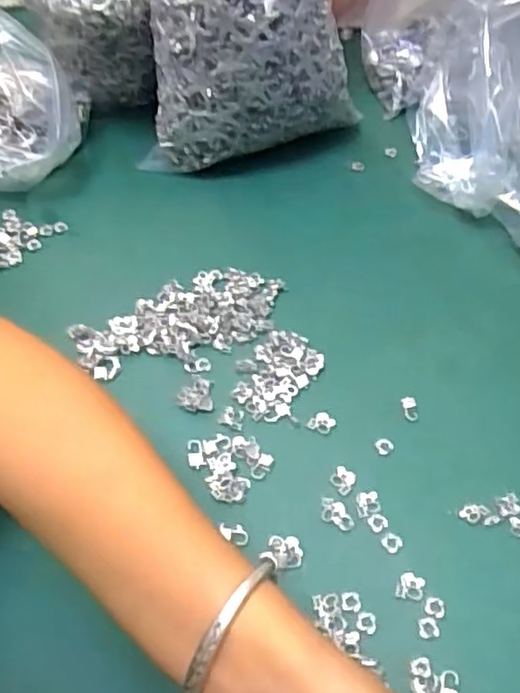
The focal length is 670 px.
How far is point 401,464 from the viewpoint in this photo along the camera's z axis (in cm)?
39.8

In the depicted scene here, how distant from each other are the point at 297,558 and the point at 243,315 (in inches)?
6.81

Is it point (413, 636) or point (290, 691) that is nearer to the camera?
point (290, 691)

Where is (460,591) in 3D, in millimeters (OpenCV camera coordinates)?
(106, 129, 353)

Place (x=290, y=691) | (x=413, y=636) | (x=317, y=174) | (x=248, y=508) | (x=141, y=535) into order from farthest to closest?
(x=317, y=174) > (x=248, y=508) > (x=413, y=636) > (x=141, y=535) > (x=290, y=691)

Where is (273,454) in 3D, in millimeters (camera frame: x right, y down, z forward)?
(9, 64, 402)

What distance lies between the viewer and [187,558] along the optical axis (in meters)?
0.266

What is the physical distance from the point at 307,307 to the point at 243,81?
174 millimetres

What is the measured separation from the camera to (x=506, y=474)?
39.0 cm

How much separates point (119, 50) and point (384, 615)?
1.482ft

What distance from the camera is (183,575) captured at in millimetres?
265

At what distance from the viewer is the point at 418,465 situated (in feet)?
1.301

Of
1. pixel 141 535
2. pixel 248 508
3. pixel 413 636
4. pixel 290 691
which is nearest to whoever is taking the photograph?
pixel 290 691

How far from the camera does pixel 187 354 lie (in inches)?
17.55

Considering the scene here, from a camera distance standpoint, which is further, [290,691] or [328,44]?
[328,44]

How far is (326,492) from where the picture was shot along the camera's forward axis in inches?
15.22

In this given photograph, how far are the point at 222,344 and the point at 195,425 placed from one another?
0.213ft

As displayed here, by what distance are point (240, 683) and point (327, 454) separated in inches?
6.68

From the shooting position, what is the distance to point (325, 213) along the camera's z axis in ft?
1.799

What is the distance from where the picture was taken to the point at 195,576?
264 mm

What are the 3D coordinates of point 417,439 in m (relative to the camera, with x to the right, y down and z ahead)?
(0.097, 0.057, 0.407)

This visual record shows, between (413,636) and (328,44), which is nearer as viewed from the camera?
(413,636)

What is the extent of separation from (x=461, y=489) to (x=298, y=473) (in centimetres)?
9.5
